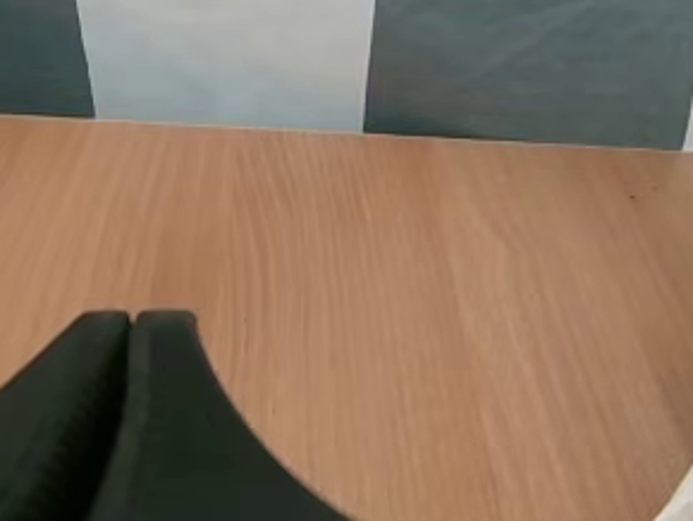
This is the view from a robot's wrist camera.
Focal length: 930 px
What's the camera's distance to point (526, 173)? 441 millimetres.
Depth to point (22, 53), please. 451 millimetres.
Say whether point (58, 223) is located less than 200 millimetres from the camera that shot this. No.
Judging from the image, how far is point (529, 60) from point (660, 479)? 221 millimetres.
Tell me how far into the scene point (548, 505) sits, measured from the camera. 286 millimetres.
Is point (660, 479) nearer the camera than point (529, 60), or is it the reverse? Point (660, 479).
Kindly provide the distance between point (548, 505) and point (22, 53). 328 millimetres.
